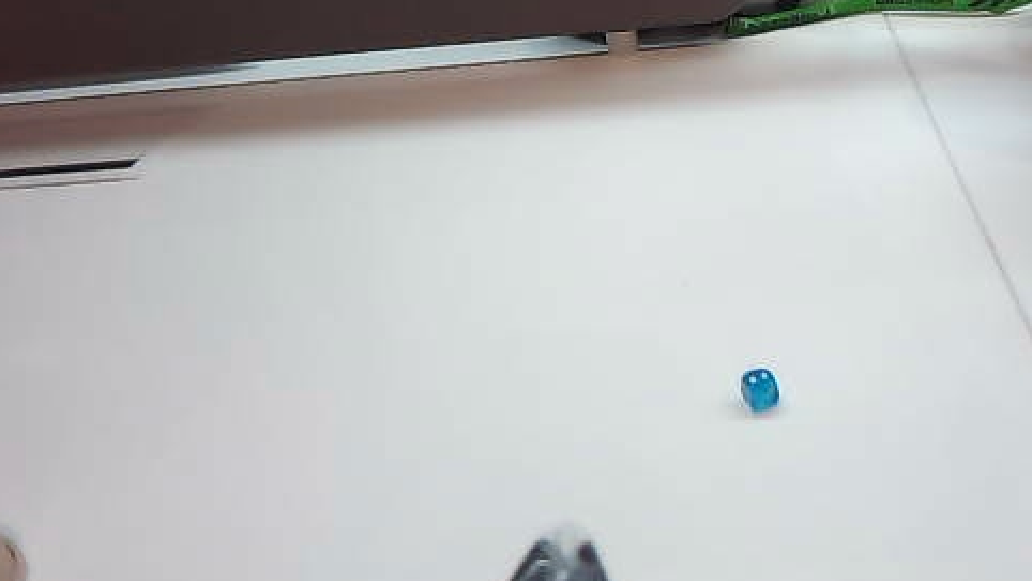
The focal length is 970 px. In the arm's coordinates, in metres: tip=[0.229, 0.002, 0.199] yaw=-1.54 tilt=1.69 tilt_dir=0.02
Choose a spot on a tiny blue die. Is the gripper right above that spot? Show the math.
Tiny blue die: at (759, 382)
Where the gripper would land: below the image
Error right in the image ≈ 0.026 m
Error up in the image ≈ 0.232 m
Image right, in the arm's axes = (cos(yaw), sin(yaw)) = (cos(-1.54), sin(-1.54)) = (0.031, -1.000)
Image up, in the arm's axes = (-sin(yaw), cos(yaw)) = (1.000, 0.031)
Move = error right × image right + error up × image up = 0.026 × (0.031, -1.000) + 0.232 × (1.000, 0.031) = (0.233, -0.019) m
Goal = tip + move = (0.229, 0.002) + (0.233, -0.019) = (0.462, -0.017) m
Length of the move = √(0.233² + (-0.019)²) = 0.234 m
Lined up (within 0.02 m)? 0.234 ≥ 0.02, so no
